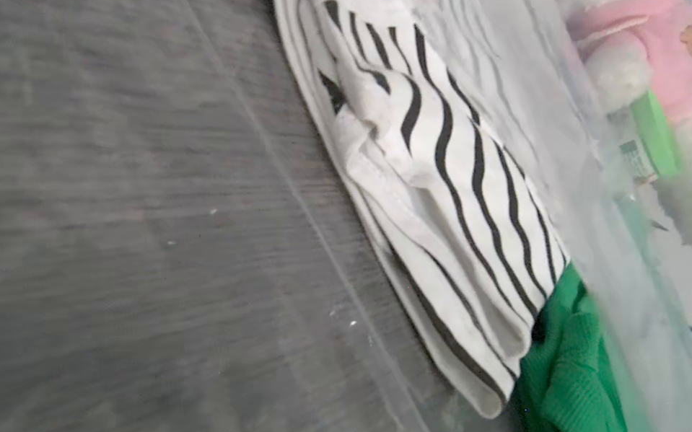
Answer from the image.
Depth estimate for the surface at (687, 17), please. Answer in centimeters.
44.6
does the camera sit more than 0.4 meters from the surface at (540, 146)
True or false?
false
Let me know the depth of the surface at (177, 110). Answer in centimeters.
11.8
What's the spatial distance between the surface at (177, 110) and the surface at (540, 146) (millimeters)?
232
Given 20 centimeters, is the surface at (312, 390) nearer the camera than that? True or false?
true
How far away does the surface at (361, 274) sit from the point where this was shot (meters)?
0.152
